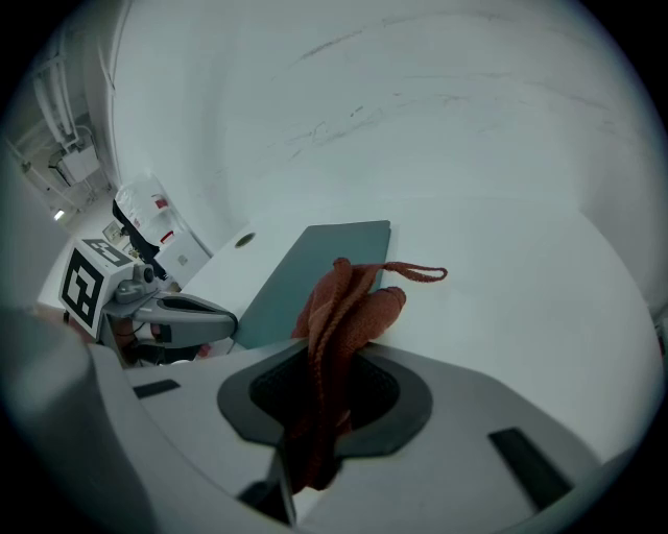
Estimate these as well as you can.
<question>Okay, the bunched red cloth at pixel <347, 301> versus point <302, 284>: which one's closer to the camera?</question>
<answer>the bunched red cloth at pixel <347, 301></answer>
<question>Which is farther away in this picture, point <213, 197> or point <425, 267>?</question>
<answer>point <213, 197></answer>
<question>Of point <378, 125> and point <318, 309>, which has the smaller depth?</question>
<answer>point <318, 309></answer>
